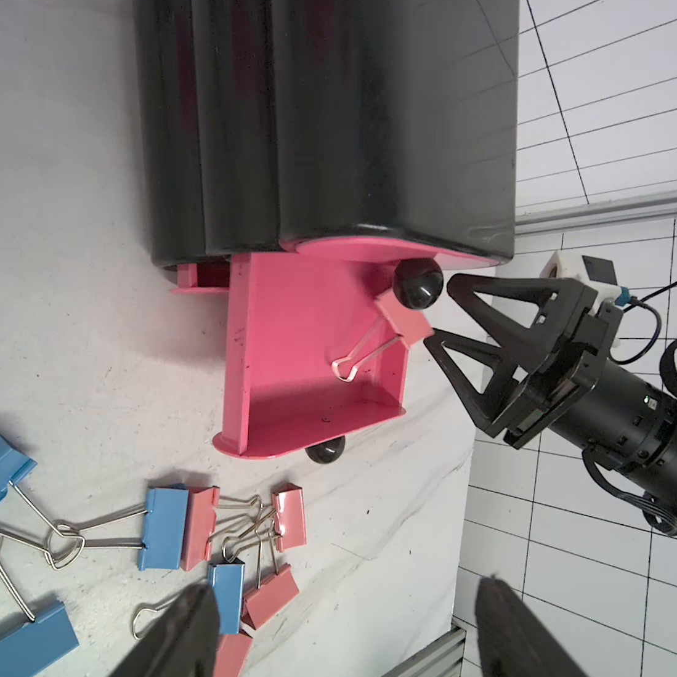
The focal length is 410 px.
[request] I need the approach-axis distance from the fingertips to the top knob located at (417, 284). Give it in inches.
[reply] The top knob located at (417, 284): 6.8 in.
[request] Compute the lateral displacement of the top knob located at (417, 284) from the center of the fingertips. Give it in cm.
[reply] That's 5.0 cm to the right.
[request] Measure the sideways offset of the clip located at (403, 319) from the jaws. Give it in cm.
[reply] My estimate is 4.7 cm to the right.
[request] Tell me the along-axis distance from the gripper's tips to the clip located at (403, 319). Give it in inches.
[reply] 7.6 in forward.
